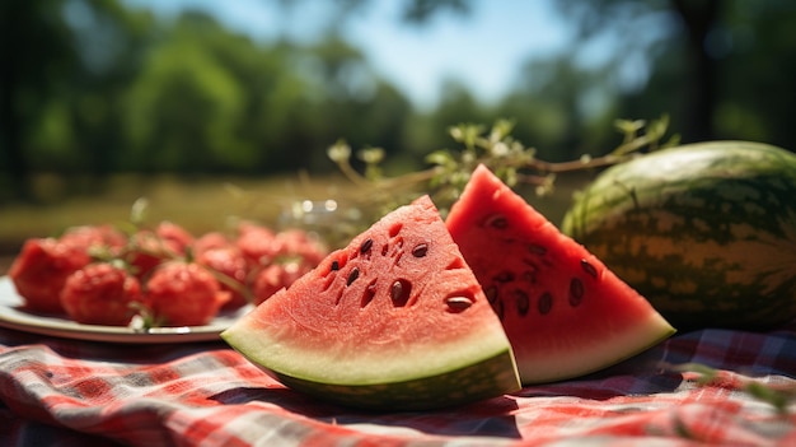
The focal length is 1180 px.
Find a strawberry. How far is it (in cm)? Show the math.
Pixel: (101, 296)
Edges: (60, 294), (141, 296)
Size in the image = sqrt((141 - 60)^2 + (296 - 294)^2) = 81 px
True size ≈ 5.1 cm
Distance = focal length * true size / size in the image = 1180 * 5.1 / 81 = 74.3 cm
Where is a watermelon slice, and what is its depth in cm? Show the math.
Pixel: (384, 324)
Edges: (221, 334), (499, 321)
Size in the image = sqrt((499 - 221)^2 + (334 - 321)^2) = 278 px
True size ≈ 13.7 cm
Distance = focal length * true size / size in the image = 1180 * 13.7 / 278 = 58.2 cm
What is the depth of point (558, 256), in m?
0.676
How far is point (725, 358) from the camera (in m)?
0.689
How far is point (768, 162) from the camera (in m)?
0.745
